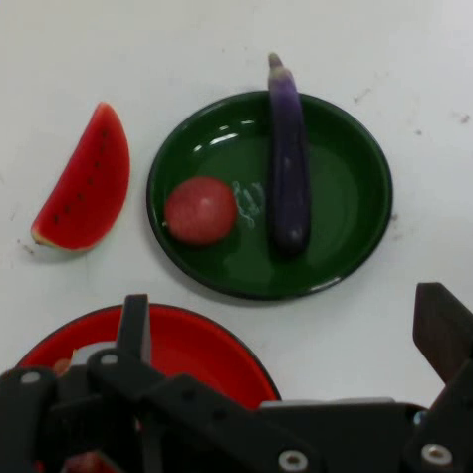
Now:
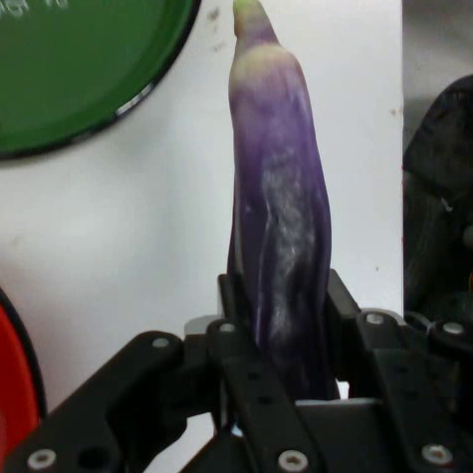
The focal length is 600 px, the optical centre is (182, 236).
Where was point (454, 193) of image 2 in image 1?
out of view
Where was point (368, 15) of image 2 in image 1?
out of view
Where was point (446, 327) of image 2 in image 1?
out of view
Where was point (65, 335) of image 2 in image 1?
hidden
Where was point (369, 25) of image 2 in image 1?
out of view
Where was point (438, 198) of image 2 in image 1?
out of view
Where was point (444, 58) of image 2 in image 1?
out of view
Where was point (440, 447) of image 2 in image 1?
on the gripper
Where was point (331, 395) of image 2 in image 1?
out of view
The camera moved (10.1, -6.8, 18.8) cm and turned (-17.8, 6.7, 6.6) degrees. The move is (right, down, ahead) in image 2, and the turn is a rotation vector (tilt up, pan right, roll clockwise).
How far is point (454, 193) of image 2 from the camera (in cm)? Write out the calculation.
Same point in image 1: out of view, so can't triangulate
Depth: about 73.2 cm
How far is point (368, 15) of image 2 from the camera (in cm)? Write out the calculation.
Same point in image 1: out of view, so can't triangulate
Depth: about 33.8 cm
